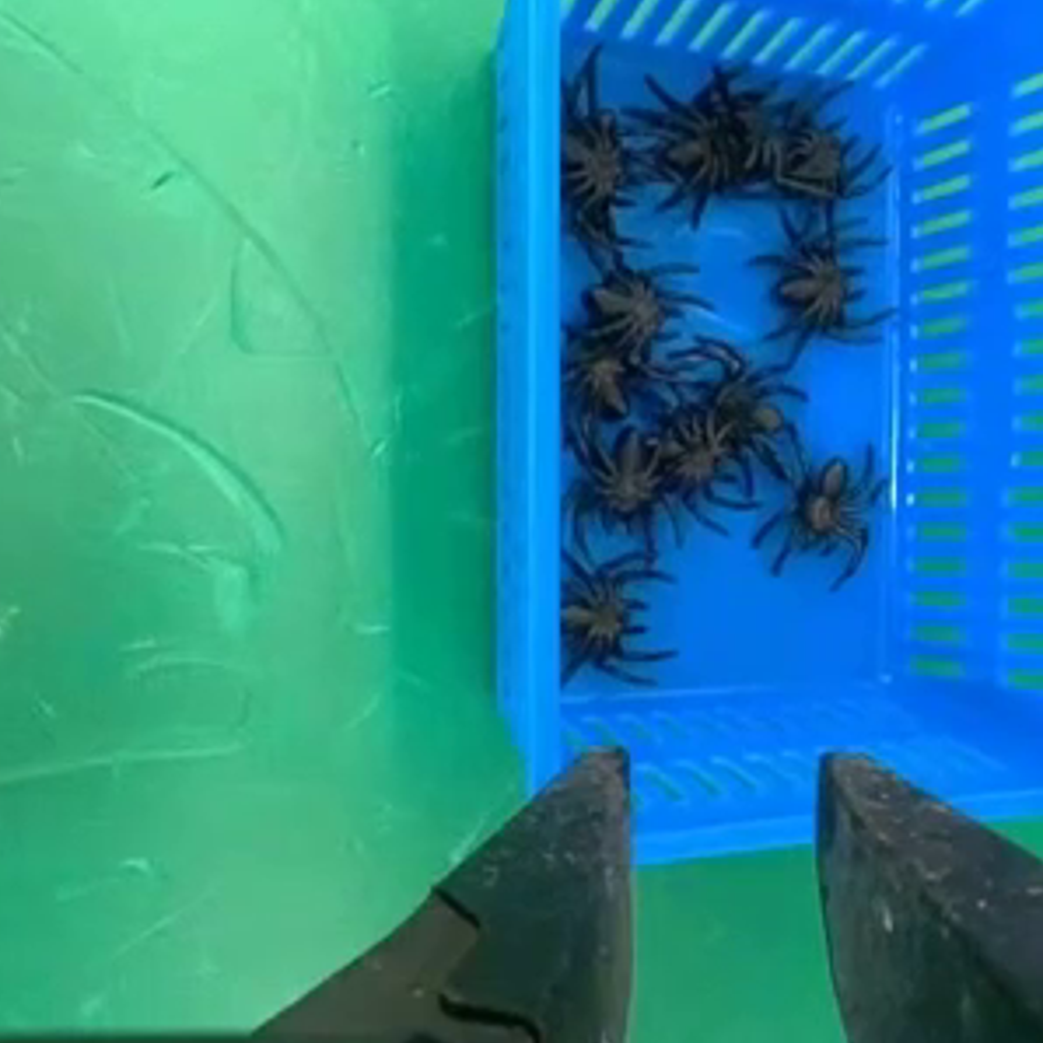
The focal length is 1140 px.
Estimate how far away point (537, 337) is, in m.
0.155
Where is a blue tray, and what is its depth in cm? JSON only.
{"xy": [946, 666], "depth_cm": 23.2}
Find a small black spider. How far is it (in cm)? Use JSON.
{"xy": [820, 281], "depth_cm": 23.0}
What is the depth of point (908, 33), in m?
0.212
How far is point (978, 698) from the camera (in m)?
0.223
